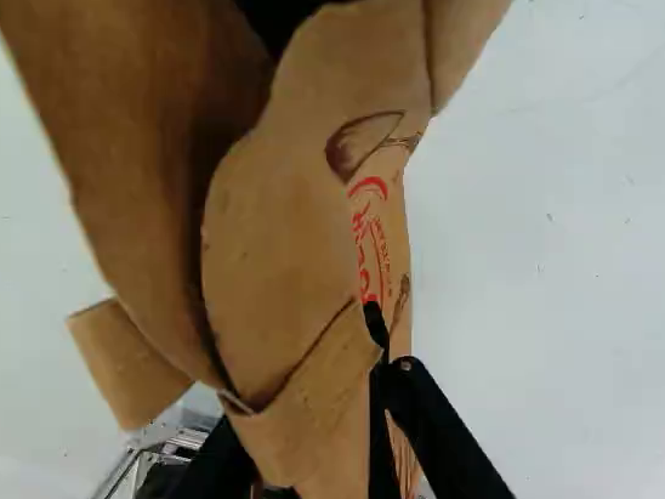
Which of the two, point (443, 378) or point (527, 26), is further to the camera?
point (443, 378)

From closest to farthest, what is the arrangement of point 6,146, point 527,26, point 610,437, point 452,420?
point 452,420
point 527,26
point 6,146
point 610,437

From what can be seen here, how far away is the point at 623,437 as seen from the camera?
1.932ft

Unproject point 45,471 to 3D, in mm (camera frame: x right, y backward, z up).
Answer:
(-606, -606, -469)

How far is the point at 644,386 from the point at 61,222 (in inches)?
46.67

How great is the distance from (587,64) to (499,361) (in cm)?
53.8

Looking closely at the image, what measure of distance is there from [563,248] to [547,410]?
1.102ft

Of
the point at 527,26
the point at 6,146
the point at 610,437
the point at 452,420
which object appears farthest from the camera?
the point at 610,437

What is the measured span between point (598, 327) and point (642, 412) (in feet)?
0.809

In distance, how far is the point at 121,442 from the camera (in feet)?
1.927

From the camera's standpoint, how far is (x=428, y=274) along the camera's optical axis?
524 millimetres

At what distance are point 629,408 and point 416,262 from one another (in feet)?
1.845

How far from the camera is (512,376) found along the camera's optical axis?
55.7 cm

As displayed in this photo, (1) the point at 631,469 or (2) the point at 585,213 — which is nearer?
(2) the point at 585,213

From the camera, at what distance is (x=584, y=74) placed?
455mm

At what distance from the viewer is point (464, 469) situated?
87 millimetres

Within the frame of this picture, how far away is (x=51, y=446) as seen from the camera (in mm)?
597

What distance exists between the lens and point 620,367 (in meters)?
0.554

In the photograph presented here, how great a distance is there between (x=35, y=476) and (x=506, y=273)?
1.044 m

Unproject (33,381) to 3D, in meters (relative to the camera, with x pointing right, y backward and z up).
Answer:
(-0.602, -0.586, -0.266)

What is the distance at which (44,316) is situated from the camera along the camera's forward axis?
55.9 centimetres

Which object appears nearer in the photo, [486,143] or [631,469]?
[486,143]

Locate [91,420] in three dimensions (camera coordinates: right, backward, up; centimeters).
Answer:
(-48.2, -58.6, -34.2)
